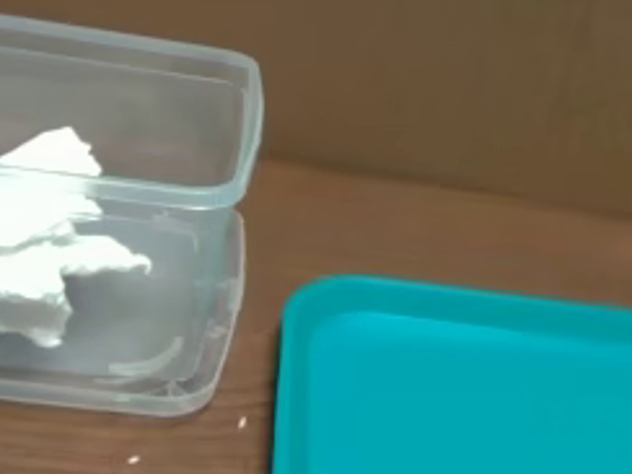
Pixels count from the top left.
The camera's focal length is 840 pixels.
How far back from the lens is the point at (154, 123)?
Roughly 19 inches from the viewpoint.

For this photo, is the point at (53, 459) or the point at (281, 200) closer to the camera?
The point at (53, 459) is closest.

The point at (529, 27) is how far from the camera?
Estimated at 23 inches.

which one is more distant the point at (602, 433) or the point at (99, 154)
The farther one is the point at (99, 154).

